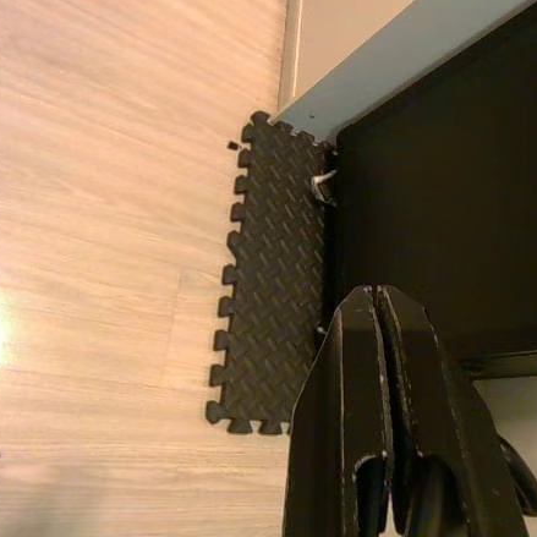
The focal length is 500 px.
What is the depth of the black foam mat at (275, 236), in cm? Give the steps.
Actual span: about 56.5 cm
Endpoints: (258, 430), (285, 123)
Span in pixels = sqrt((285 - 258)^2 + (430 - 123)^2) = 308 px
Distance from the camera = focal length * actual span / span in pixels = 500 * 56.5 / 308 = 91.7 cm
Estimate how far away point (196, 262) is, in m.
0.801
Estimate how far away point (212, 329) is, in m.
0.785
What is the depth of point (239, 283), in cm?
82.2
